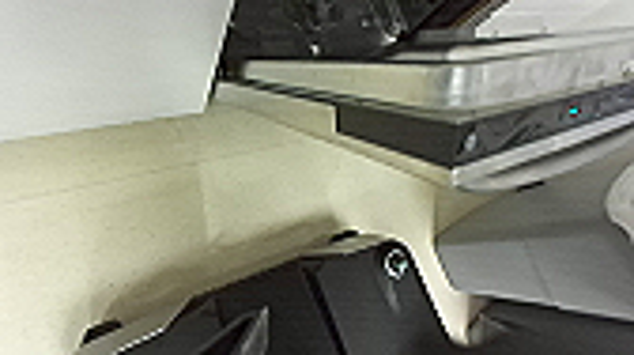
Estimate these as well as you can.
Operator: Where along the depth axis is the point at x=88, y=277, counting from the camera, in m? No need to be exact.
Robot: 0.75 metres
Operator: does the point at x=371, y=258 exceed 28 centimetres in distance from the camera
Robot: yes
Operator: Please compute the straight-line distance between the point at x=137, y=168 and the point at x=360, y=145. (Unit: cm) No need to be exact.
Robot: 69 centimetres
